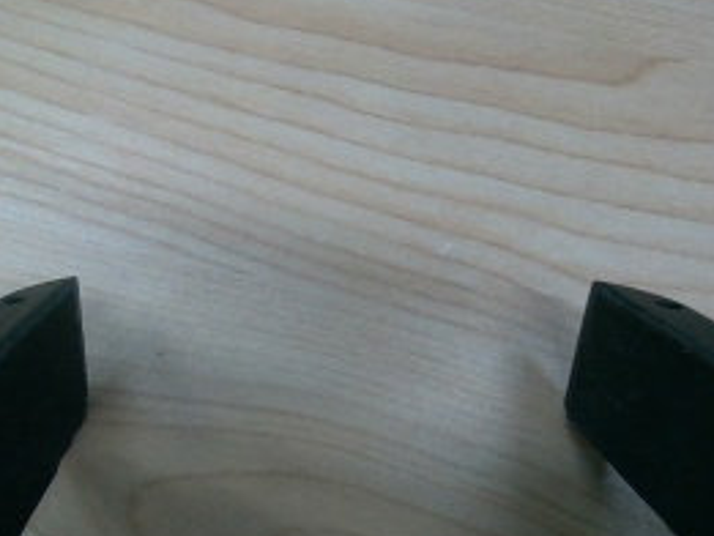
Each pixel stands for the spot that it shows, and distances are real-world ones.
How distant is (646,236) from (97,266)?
109mm

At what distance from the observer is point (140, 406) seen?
0.322 feet

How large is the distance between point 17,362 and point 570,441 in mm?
88

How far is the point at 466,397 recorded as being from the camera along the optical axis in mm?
107

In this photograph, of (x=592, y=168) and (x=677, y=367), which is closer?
(x=677, y=367)

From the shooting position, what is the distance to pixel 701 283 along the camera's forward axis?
12.5cm

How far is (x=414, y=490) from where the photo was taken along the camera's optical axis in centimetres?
9.9

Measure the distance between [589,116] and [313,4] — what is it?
0.231ft

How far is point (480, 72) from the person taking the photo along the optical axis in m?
0.145

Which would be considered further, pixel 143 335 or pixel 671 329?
pixel 143 335

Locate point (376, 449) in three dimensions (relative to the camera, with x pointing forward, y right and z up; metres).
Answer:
(0.101, 0.003, -0.031)

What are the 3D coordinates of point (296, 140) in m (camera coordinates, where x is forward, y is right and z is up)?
(0.129, -0.013, 0.027)

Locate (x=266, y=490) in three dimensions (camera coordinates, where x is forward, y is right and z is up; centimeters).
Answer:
(9.5, -1.5, -3.7)

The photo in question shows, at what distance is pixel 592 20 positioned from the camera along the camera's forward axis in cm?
15.7

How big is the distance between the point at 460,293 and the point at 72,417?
73mm

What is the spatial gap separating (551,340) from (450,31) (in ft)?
0.263

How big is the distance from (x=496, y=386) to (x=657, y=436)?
0.105ft

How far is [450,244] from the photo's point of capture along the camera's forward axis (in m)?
0.121

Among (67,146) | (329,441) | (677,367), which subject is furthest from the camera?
(67,146)

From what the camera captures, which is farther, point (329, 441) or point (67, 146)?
point (67, 146)

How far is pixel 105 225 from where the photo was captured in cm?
11.3

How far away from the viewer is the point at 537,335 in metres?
0.115

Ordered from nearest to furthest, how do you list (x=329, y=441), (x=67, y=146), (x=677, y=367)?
(x=677, y=367)
(x=329, y=441)
(x=67, y=146)
